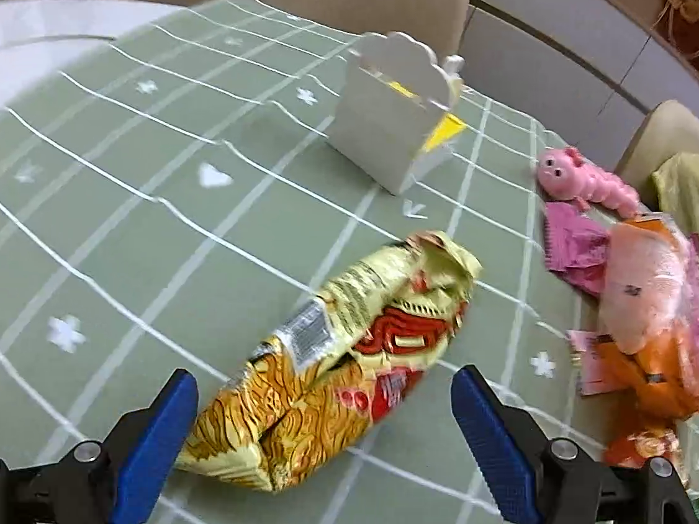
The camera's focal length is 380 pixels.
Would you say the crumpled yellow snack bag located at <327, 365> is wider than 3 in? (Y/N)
N
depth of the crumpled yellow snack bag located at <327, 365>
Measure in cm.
about 11.8 cm
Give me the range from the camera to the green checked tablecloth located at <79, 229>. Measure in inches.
about 5.8 in
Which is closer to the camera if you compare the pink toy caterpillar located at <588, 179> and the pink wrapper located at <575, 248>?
the pink wrapper
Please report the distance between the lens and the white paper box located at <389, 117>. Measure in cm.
about 17.4 cm
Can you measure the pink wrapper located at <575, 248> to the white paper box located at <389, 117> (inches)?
about 5.5 in
